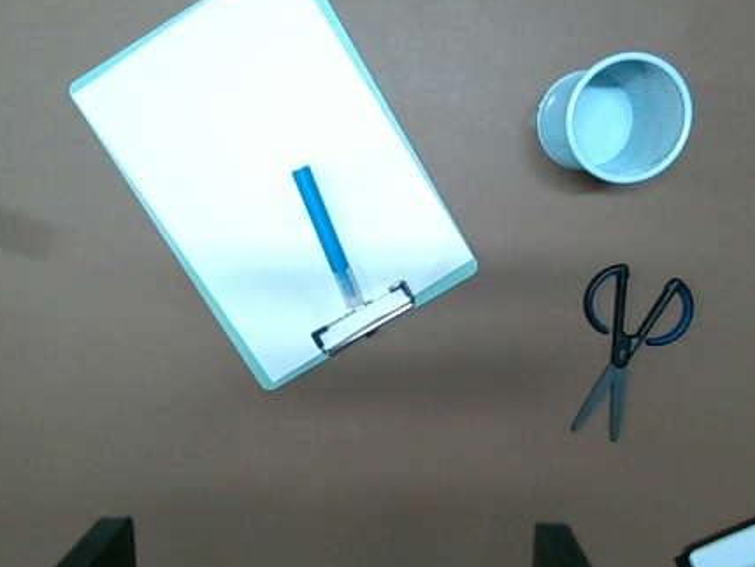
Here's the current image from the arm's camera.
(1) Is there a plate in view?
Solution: Nope
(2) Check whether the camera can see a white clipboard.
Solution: Yep
